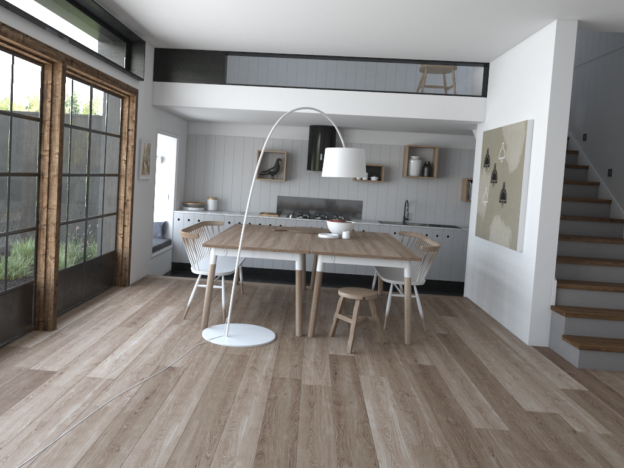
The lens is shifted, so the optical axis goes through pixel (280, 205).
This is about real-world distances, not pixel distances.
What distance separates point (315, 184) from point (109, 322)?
4.47 m

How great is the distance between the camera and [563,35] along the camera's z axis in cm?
461

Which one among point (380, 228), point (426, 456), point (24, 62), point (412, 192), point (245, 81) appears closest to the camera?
point (426, 456)

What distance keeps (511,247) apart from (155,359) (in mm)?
3436

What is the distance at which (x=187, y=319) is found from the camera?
4966 millimetres

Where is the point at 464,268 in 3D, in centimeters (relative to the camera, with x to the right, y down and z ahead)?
(268, 92, 783)

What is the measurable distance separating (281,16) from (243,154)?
369 cm

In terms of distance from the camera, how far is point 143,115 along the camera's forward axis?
20.9 ft

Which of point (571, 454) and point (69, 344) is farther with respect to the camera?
point (69, 344)

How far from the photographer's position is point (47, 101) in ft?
14.1

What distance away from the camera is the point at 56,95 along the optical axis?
169 inches

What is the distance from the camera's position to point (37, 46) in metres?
3.89

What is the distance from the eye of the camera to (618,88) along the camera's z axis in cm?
578

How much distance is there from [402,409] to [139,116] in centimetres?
441

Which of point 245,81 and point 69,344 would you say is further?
point 245,81

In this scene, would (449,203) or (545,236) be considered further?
(449,203)

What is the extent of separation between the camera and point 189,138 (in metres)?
8.55

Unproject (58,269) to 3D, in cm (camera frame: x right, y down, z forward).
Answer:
(-197, 57, 477)

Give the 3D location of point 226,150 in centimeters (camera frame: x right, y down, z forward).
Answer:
(-86, -87, 853)

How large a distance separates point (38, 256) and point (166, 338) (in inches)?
48.4

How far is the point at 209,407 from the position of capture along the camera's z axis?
315cm

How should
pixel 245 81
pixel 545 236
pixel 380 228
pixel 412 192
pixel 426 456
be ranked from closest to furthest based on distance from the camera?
pixel 426 456 < pixel 545 236 < pixel 245 81 < pixel 380 228 < pixel 412 192

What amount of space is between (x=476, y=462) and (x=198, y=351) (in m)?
2.14
